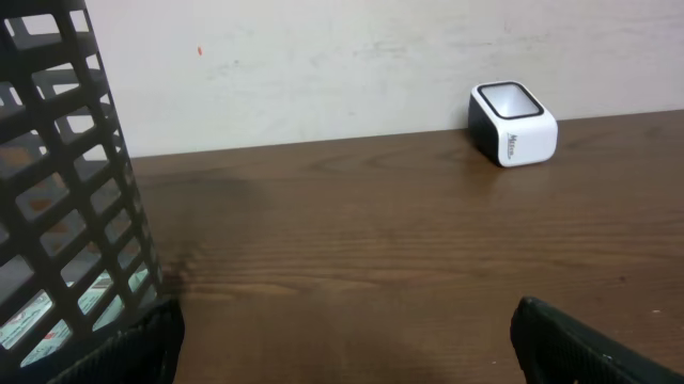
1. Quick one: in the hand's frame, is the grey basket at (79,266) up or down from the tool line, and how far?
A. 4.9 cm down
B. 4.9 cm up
A. 4.9 cm down
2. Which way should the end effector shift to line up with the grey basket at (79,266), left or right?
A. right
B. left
B. left
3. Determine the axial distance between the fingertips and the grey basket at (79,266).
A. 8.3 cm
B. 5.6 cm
A. 8.3 cm
